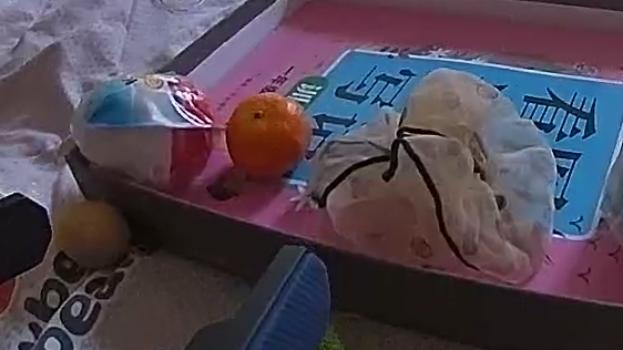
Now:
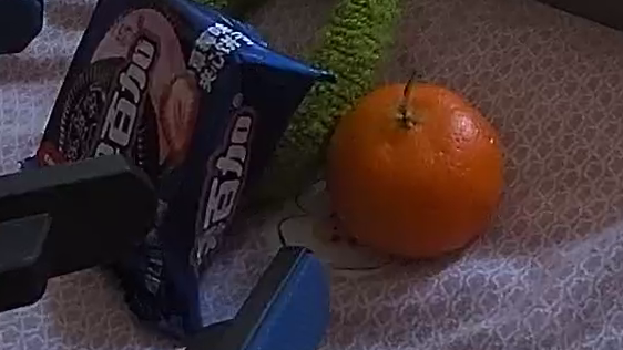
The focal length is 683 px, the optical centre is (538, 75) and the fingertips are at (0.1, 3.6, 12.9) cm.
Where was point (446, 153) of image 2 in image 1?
out of view
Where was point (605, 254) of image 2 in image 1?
out of view
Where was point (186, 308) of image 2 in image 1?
out of view
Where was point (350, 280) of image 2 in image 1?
out of view
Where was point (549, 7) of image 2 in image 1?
[469, 347]
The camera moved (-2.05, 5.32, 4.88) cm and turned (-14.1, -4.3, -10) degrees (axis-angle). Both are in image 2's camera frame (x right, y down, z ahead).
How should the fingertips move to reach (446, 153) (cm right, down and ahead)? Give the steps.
Same point in image 1: out of view, so can't triangulate
Estimated depth ≈ 13.4 cm
Right of the camera = (x - centre x) × depth / focal length = (446 - 538) × 13.4 / 683 = -1.8 cm
Down from the camera = (y - centre y) × depth / focal length = (153 - 75) × 13.4 / 683 = 1.5 cm
Offset = (right, down, depth) - fingertips = (-1.8, 1.5, 13.4) - (0.1, 3.6, 12.9) = (-1.9, -2.1, 0.5) cm
Would closing now pinch that exact spot? no
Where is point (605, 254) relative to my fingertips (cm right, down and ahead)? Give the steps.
Same point in image 1: out of view, so can't triangulate
Estimated depth ≈ 14.0 cm
Right of the camera = (x - centre x) × depth / focal length = (605 - 538) × 14.0 / 683 = 1.4 cm
Down from the camera = (y - centre y) × depth / focal length = (254 - 75) × 14.0 / 683 = 3.7 cm
Offset = (right, down, depth) - fingertips = (1.4, 3.7, 14.0) - (0.1, 3.6, 12.9) = (1.3, 0.1, 1.1) cm
Would closing now pinch that exact spot? maybe
